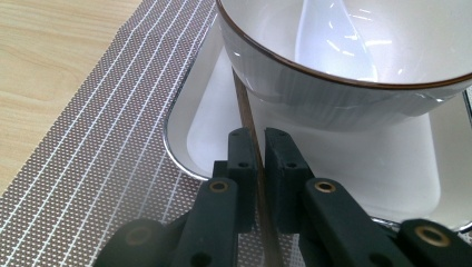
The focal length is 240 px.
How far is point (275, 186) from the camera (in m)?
0.080
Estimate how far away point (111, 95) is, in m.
0.159
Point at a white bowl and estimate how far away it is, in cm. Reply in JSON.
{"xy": [335, 94], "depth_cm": 7.7}
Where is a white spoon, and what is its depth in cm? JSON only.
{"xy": [327, 46], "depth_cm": 12.9}
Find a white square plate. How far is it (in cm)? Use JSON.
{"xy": [213, 134], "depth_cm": 14.0}
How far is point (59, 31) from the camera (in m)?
0.193
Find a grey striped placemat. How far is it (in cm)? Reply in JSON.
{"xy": [101, 184], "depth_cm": 12.9}
